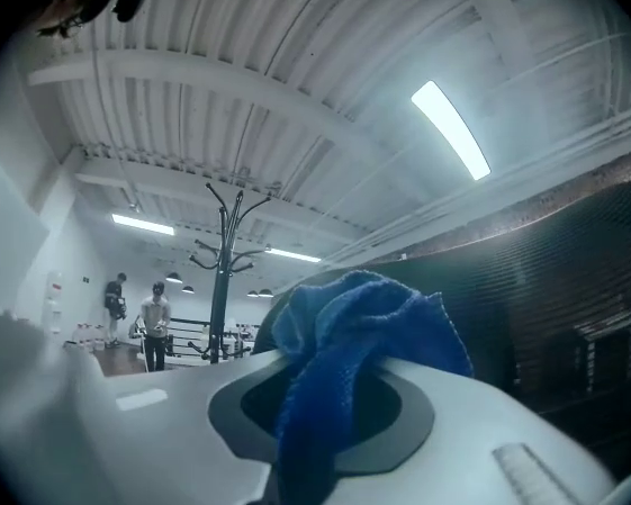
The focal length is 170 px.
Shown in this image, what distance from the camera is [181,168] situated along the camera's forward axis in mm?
1918

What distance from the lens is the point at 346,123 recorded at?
1.40 metres

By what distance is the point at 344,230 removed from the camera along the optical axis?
123.33 inches

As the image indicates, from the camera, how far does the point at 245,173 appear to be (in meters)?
2.14

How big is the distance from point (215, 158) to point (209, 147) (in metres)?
0.16

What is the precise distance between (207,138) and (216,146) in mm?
142

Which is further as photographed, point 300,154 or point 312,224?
point 312,224

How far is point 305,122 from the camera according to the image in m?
1.28

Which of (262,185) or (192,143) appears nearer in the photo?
(192,143)

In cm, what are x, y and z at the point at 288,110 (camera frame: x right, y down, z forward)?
(-23.2, -116.4, 118.0)

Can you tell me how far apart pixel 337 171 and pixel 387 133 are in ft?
2.51

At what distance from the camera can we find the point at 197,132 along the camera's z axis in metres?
1.48

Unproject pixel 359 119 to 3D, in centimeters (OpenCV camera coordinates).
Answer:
(41.1, -131.2, 141.8)

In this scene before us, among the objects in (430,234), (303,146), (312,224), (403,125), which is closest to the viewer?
(403,125)

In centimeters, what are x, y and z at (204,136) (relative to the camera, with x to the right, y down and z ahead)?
(-126.2, -132.0, 155.3)

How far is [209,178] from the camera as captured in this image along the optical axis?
2163mm

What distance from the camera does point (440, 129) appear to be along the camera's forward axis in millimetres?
885

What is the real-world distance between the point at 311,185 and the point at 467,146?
6.169 feet

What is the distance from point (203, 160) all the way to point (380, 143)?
2.16m

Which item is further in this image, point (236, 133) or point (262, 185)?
point (262, 185)

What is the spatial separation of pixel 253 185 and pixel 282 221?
0.69 meters

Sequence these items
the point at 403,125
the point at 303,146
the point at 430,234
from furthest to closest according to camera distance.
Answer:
the point at 430,234, the point at 303,146, the point at 403,125

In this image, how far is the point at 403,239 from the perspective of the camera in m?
2.66
